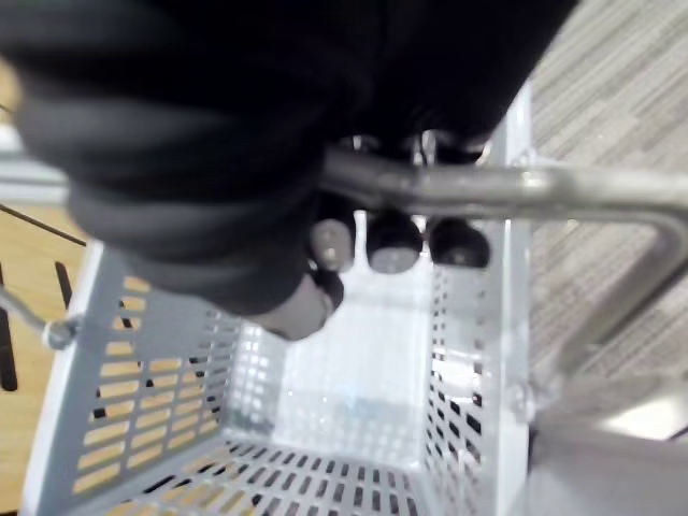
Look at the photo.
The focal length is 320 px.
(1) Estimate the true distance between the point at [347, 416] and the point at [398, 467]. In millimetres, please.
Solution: 67 millimetres
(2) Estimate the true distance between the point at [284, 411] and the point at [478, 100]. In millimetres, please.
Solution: 351 millimetres
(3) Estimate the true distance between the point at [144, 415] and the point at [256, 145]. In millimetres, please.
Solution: 279 millimetres
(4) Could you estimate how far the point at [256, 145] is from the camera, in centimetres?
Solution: 4.9 centimetres
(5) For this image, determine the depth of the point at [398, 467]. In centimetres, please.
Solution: 32.0 centimetres
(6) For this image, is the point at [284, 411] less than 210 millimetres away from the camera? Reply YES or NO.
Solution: NO
